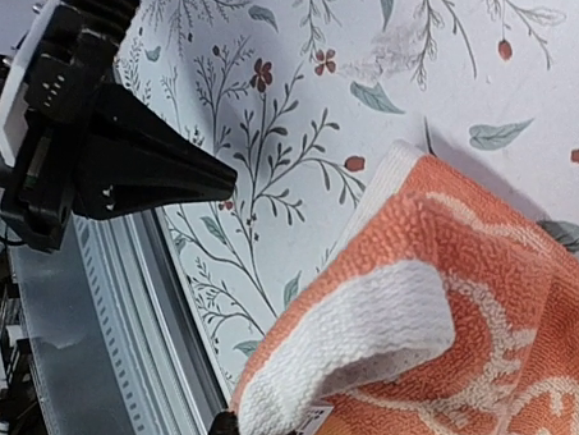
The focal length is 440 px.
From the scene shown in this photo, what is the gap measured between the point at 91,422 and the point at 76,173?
1.383 ft

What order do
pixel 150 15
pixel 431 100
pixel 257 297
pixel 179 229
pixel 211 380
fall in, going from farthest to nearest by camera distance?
pixel 150 15, pixel 179 229, pixel 211 380, pixel 257 297, pixel 431 100

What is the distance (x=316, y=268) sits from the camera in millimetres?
216

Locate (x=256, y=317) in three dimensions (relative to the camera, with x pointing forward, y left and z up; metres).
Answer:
(0.248, 0.019, -0.058)

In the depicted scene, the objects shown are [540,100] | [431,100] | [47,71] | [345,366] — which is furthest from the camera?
[431,100]

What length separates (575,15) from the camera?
0.411ft

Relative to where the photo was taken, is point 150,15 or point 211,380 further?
point 150,15

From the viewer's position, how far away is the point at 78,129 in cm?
17.4

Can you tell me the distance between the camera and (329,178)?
0.209m

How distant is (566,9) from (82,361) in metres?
0.544

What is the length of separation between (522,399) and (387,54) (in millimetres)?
151

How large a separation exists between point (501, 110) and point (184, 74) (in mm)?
220

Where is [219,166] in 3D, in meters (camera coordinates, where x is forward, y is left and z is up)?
(0.211, 0.034, 0.025)

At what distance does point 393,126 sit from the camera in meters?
0.184

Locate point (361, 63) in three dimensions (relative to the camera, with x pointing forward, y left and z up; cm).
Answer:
(19.3, -3.4, 7.1)

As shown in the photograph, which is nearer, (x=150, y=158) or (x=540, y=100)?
(x=540, y=100)

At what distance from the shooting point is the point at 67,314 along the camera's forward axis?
49.0 centimetres

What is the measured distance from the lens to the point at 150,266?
1.084ft

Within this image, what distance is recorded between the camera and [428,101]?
0.562 feet

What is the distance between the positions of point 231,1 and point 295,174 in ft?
0.418

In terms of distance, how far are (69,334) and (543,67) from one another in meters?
0.548

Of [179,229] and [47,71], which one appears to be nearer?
[47,71]

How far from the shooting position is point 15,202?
15.8 centimetres
